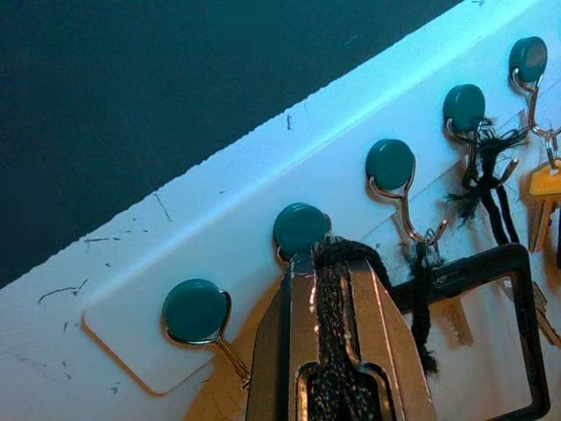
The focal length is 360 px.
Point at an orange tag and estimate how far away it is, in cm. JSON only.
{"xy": [546, 179], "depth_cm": 17.0}
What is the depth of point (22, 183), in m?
0.098
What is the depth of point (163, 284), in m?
0.114
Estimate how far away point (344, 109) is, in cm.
13.0
